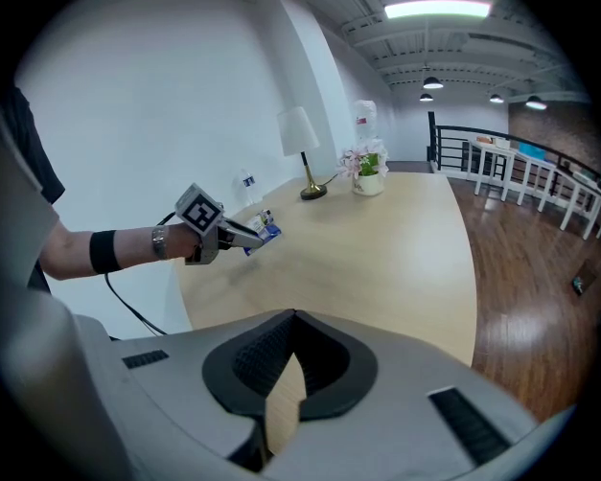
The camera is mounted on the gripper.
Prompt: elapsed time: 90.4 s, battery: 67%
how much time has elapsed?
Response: 90.4 s

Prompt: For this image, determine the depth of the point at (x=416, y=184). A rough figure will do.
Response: That's 485 mm.

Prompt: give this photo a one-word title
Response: gripping

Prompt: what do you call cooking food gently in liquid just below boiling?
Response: simmering

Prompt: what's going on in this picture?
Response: a person's arm with a handheld gripper is holding a small blue and white packet over a light wooden table with a lamp and a potted plant on it.

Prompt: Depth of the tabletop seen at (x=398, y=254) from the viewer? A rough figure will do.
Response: Looks like 275 mm.

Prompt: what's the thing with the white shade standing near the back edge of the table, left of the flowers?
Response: a table lamp

